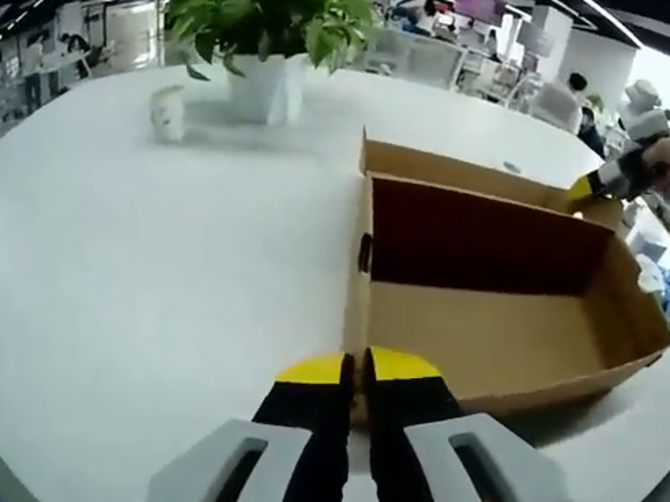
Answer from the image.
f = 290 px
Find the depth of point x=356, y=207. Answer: 32.7 centimeters
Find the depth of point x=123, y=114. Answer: 49.5 centimeters
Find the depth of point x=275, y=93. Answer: 42.4 centimeters
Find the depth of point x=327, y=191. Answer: 34.3 centimeters
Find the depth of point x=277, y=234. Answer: 28.4 centimeters
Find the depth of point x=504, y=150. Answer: 52.9 centimeters
